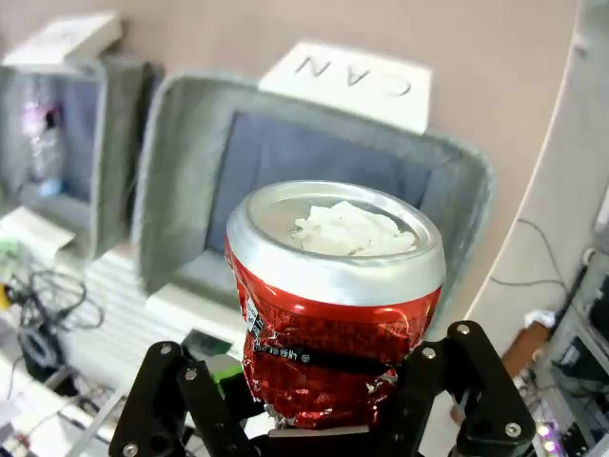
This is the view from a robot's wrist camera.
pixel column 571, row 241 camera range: 44.4 in
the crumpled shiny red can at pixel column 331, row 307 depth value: 3.6 in
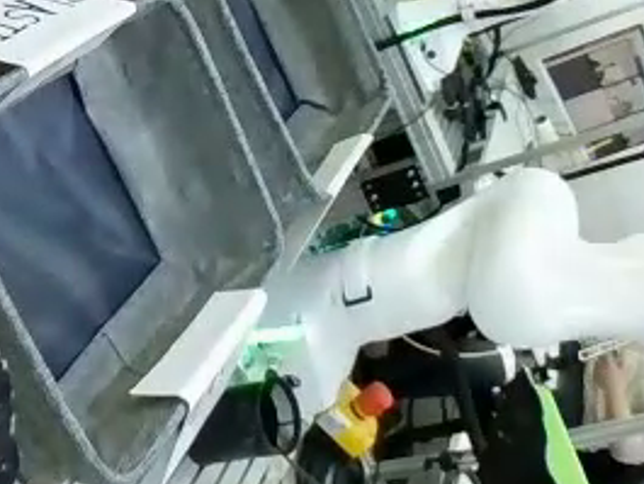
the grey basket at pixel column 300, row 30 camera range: 37.3 in
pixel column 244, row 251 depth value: 26.6 in
